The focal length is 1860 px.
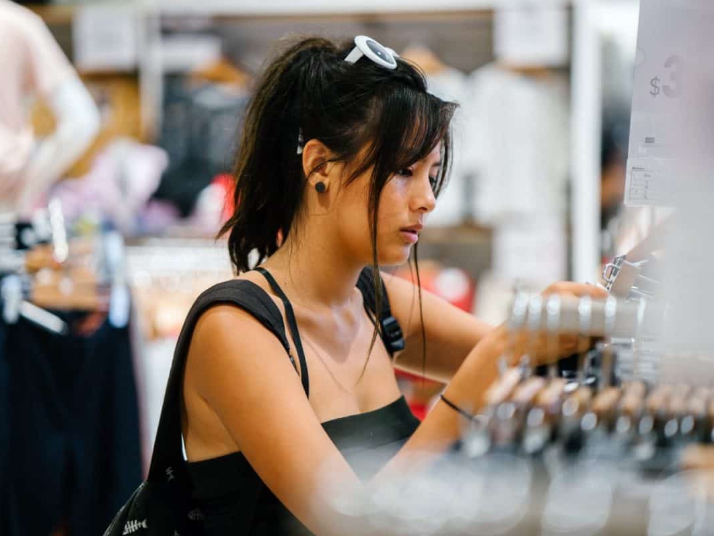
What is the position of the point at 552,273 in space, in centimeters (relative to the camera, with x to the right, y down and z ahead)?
(75, 2, 714)

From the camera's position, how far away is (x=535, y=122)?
7234mm

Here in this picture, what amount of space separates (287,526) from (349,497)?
0.73 meters

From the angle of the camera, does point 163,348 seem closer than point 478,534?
No

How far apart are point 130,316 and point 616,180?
9.65 ft

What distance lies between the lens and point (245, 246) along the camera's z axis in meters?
2.77

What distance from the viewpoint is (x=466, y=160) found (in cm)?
734

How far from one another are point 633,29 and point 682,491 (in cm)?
576

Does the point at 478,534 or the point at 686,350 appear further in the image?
the point at 686,350

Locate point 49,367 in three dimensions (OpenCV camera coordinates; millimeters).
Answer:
(-747, 243, 4509)

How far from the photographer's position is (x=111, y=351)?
450cm

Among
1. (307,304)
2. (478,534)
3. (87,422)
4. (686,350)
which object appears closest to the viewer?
(478,534)

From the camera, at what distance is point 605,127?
695 centimetres

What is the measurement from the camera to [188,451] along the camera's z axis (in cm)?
249

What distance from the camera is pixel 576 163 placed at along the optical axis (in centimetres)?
692

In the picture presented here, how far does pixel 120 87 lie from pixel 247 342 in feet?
18.0

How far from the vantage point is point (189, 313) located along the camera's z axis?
2385 mm

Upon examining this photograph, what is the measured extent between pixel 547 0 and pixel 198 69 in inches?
57.9

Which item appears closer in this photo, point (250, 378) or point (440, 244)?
point (250, 378)

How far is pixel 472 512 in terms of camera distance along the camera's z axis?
4.87ft

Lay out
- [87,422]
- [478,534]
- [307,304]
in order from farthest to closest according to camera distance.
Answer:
1. [87,422]
2. [307,304]
3. [478,534]

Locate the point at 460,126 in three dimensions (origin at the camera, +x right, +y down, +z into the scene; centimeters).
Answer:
(16, -22, 292)

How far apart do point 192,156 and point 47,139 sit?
2122mm
